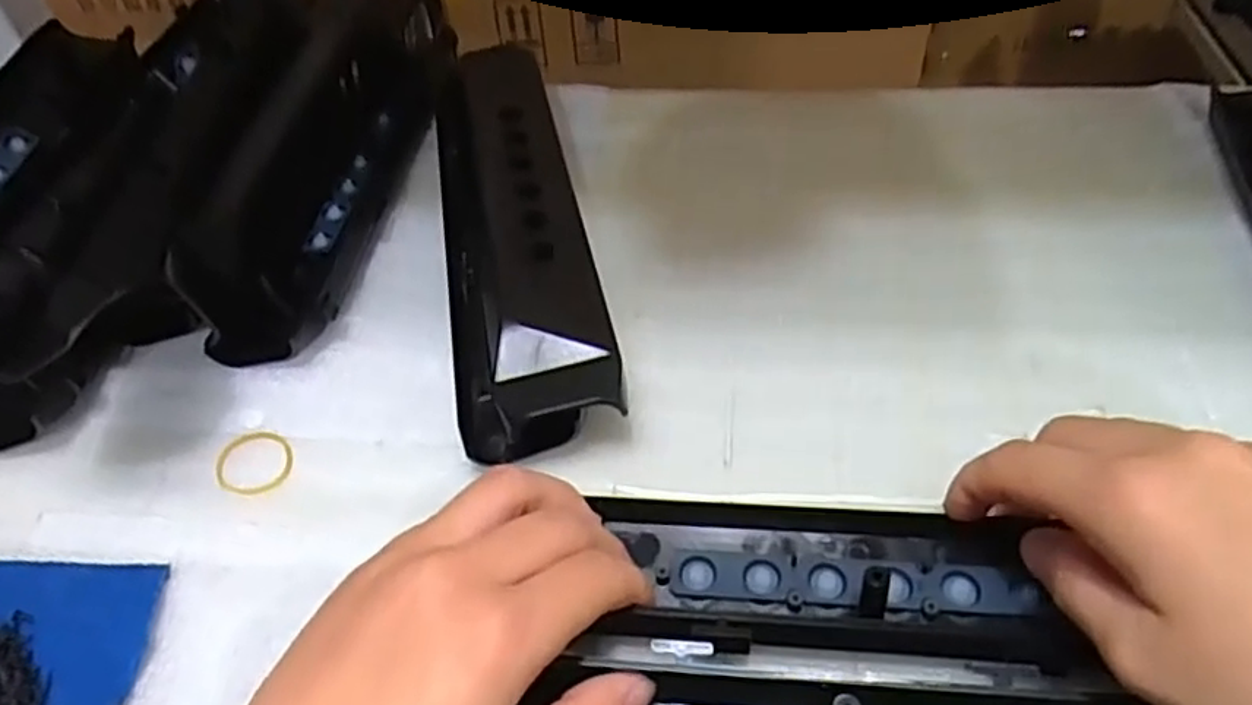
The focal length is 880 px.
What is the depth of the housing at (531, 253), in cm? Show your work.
Edges: (495, 45), (547, 450)
Physical size ~ 19.1 cm
Size in pixels = sqrt((547 - 495)**2 + (450 - 45)**2) = 408 px
Depth = focal length * physical size / size in pixels = 880 * 19.1 / 408 = 41.2 cm
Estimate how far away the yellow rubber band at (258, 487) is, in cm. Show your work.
Edges: (214, 463), (293, 463)
Physical size ~ 3.1 cm
Size in pixels = 293 - 214 = 79 px
Depth = focal length * physical size / size in pixels = 880 * 3.1 / 79 = 34.5 cm
